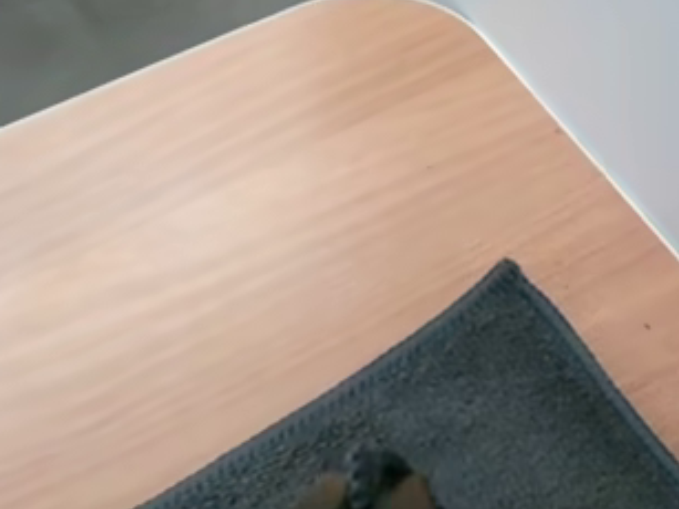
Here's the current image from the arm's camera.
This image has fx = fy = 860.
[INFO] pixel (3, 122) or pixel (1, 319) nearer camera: Pixel (1, 319).
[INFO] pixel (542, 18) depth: 230 millimeters.
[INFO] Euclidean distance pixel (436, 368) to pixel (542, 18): 100 millimeters.
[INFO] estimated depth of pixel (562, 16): 219 millimeters.
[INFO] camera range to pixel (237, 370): 220 millimeters.
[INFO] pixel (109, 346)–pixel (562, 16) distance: 145 millimeters.
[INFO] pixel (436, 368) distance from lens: 206 millimeters.
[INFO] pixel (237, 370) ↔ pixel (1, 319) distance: 67 millimeters.
